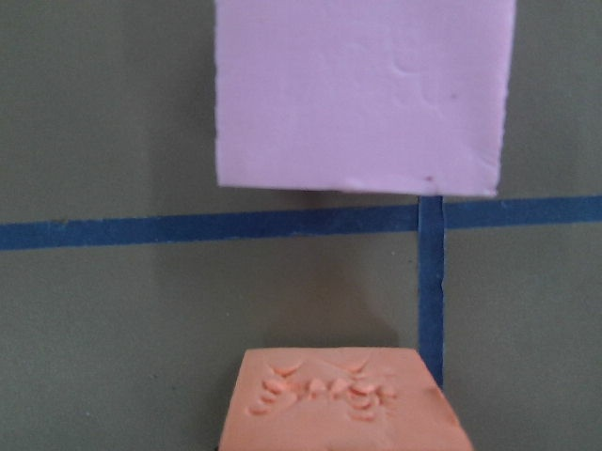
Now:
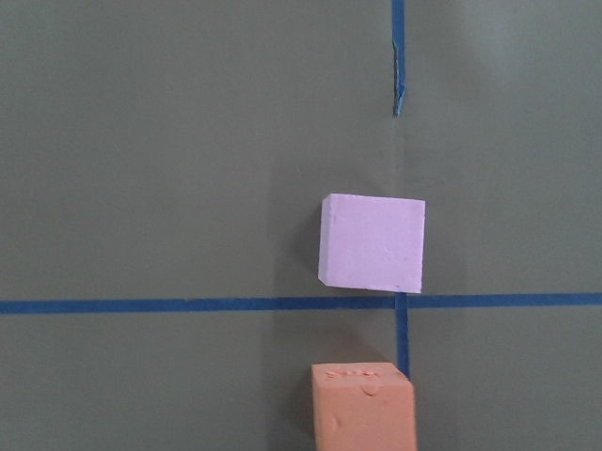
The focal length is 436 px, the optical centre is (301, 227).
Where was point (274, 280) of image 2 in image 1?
[150, 179]
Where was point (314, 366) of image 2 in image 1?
[249, 354]
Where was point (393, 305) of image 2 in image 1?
[415, 224]
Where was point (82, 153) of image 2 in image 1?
out of view
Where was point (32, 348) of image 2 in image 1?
out of view
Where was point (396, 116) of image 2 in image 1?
out of view
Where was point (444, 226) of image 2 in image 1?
[536, 40]
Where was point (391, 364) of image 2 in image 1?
[408, 344]
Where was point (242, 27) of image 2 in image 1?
out of view
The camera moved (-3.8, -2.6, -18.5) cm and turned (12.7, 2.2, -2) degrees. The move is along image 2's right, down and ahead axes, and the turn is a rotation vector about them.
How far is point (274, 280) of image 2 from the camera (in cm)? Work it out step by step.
Match in image 1: (150, 179)
Lens distortion: small
Without the rotation = (150, 179) rotated by (-12.7, -2.2, 2) degrees = (131, 270)
Disparity in x = 131 - 274 = -143 px
Pixels from centre = 131 - 301 = -170 px
Depth = (focal length · move right - pixels from centre · move ahead) / disparity = (436 · (-3.8) - (-170) · (-18.5)) / (-143) = (-1656.8 - 3145) / (-143) = -4801.8 / (-143) = 33.6 cm
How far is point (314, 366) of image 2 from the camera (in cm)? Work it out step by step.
Match in image 1: (249, 354)
Lens distortion: small
Without the rotation = (249, 354) rotated by (-12.7, -2.2, 2) degrees = (219, 467)
Disparity in y = 467 - 366 = 101 px
Pixels from centre = 467 - 227 = 240 px
Depth = (focal length · move down - pixels from centre · move ahead) / disparity = (436 · (-2.6) - 240 · (-18.5)) / 101 = (-1133.6 - (-4440)) / 101 = 3306.4 / 101 = 32.7 cm
